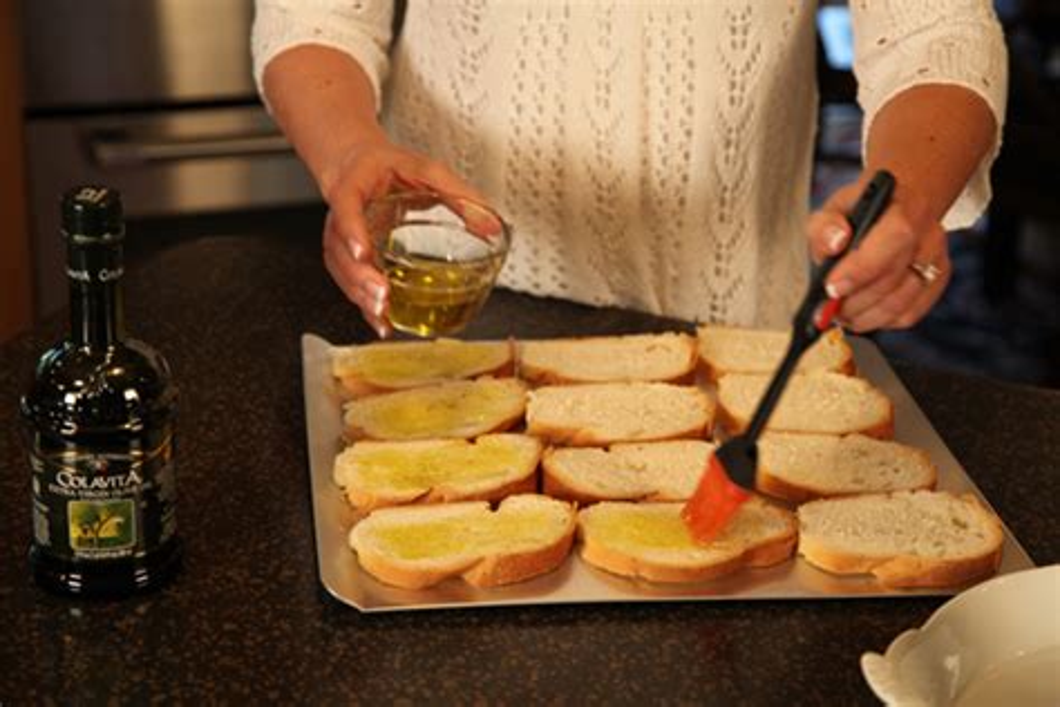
Query: The metal baking sheet or the dark glass bottle at (99, 428) bigger?
Result: The metal baking sheet
Query: The pastry brush or the bread slice at (466, 542) bigger?
Result: The pastry brush
Query: I'm about to grab the glass bowl at (437, 258). How wide is it?
Result: 0.09 m
Query: To pick up the dark glass bottle at (99, 428), how wide is it across?
Result: 0.08 m
Query: Give the depth of the pastry brush relative to the camera.
Result: 1.59 m
